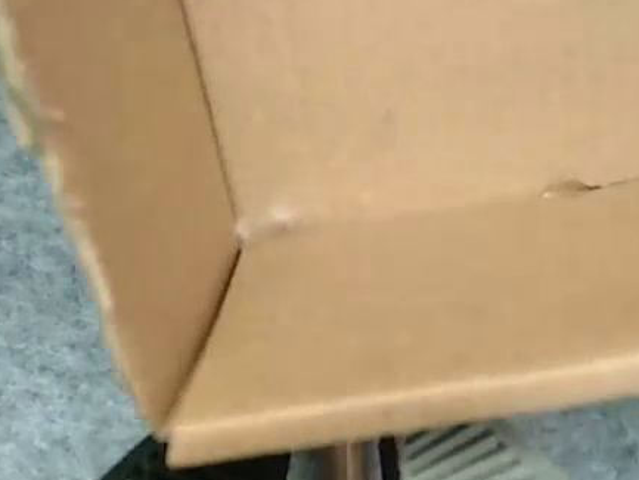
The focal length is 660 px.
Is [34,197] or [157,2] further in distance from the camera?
[34,197]

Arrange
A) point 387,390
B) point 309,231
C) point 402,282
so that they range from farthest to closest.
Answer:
point 309,231 > point 402,282 > point 387,390

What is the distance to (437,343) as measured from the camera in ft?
0.23

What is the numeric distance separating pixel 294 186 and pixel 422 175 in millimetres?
21

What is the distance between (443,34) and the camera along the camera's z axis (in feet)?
0.32

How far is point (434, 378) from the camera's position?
0.216ft

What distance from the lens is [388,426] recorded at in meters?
0.07

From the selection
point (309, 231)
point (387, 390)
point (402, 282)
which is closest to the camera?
point (387, 390)

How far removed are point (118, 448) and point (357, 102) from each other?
7.9 cm

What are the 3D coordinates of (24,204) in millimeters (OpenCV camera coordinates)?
(-49, -6, 114)

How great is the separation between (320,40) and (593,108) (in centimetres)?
4.3

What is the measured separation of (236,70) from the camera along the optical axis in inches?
4.02

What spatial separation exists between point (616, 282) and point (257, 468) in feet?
0.19

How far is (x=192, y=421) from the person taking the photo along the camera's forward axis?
68mm

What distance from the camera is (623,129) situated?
0.333 ft

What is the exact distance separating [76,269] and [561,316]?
0.08m

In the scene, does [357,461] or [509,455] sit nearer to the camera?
[509,455]

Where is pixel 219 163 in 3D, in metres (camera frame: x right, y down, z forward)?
(-0.016, -0.012, 0.106)

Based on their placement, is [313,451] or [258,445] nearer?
[258,445]

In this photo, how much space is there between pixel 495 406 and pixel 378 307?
0.071 ft

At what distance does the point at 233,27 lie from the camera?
0.328ft

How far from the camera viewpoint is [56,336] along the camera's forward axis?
0.397ft

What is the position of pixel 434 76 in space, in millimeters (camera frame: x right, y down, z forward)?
(17, -25, 101)
